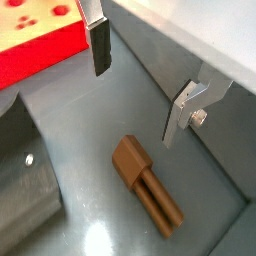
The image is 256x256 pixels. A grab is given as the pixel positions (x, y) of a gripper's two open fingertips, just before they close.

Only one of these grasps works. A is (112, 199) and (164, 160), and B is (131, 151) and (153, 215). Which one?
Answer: A

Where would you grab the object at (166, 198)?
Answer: [[118, 198], [162, 164]]

